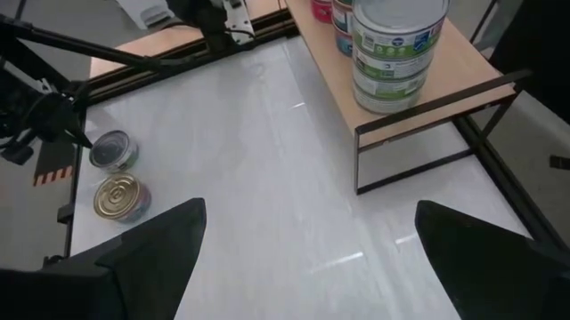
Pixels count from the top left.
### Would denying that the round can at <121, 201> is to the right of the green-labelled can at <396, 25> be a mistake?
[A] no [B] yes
A

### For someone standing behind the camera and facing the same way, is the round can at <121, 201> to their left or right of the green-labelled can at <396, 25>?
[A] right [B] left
B

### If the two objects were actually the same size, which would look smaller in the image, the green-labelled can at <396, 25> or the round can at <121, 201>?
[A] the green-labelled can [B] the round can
B

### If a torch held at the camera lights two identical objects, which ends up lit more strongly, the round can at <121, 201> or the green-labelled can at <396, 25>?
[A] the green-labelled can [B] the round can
A

